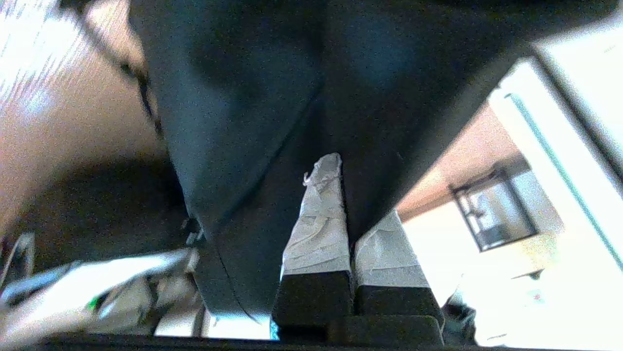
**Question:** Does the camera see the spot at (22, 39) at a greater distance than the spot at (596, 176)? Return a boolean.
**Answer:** false

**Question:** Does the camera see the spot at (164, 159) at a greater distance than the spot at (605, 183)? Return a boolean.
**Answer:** true

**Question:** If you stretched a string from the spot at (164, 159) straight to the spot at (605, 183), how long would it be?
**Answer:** I'd say 0.796 m.

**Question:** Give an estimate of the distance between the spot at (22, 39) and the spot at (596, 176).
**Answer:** Roughly 0.797 m in a straight line.

